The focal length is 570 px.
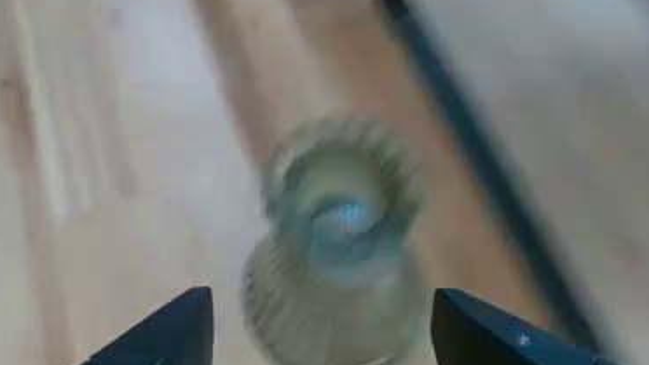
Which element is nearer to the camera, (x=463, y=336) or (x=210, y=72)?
(x=463, y=336)

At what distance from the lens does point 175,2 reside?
28.9 cm

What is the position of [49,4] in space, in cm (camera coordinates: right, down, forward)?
(-14.4, -9.3, 28.8)

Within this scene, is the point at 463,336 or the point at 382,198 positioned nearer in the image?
the point at 463,336

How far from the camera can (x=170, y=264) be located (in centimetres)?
22.1

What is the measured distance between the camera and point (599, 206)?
236 mm

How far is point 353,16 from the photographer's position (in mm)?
284

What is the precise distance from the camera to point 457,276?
0.221 meters

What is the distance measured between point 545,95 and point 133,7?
0.204 m

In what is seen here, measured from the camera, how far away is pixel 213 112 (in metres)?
0.257

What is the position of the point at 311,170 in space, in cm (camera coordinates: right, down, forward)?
(-0.4, -0.3, 14.9)

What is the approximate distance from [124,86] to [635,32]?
9.52 inches

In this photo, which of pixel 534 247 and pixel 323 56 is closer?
pixel 534 247

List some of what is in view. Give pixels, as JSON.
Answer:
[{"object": "holder", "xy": [334, 275]}]

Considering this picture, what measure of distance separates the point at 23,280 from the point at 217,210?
0.083 metres

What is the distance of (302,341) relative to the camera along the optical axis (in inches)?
8.16

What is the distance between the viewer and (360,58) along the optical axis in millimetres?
272

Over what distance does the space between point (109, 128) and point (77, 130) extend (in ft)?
0.048
